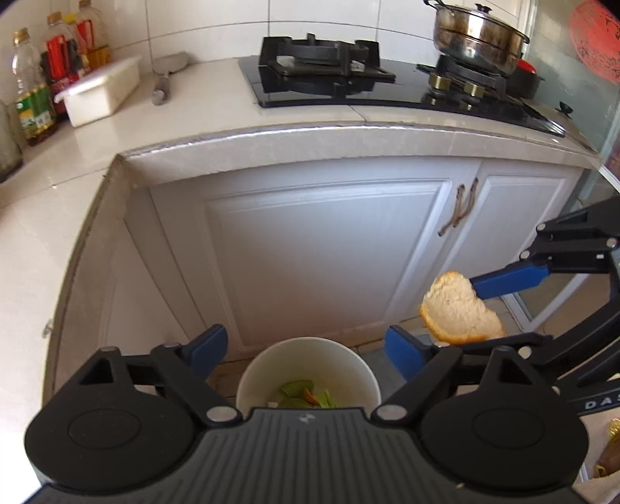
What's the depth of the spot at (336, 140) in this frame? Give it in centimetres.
~33.2 cm.
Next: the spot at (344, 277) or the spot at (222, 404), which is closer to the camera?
The spot at (222, 404).
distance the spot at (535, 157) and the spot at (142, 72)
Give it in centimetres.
~98.1 cm.
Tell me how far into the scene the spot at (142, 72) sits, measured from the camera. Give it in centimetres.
~56.8 cm.
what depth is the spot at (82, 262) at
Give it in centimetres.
~17.2 cm.
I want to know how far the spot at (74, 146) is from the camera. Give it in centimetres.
~28.5 cm.
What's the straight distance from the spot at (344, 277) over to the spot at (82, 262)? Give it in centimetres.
~53.6 cm.
